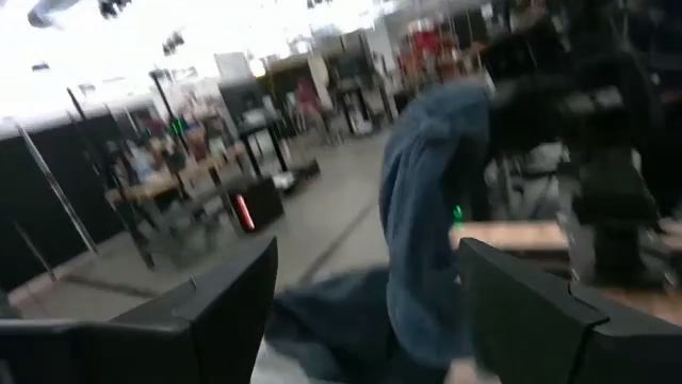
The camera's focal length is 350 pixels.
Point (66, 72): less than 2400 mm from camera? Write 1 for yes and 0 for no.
0

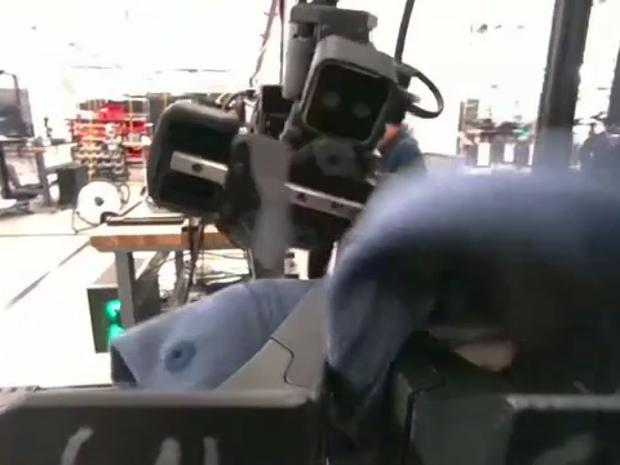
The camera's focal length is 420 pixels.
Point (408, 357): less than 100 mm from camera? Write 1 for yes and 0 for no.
1

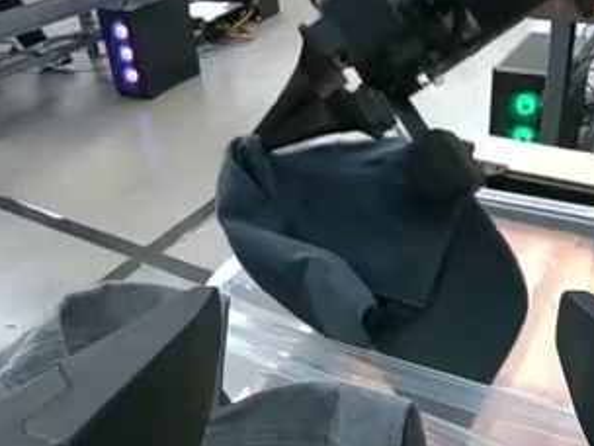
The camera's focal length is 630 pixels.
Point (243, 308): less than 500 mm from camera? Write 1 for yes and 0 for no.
1

